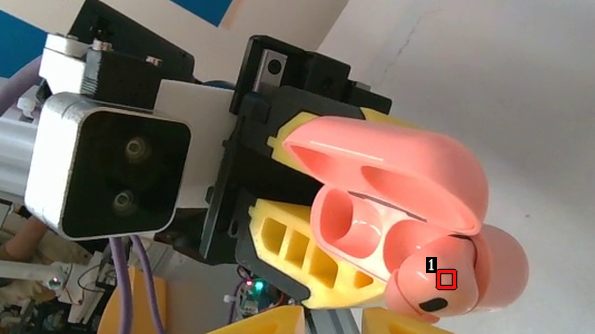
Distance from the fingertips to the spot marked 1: 26 millimetres.
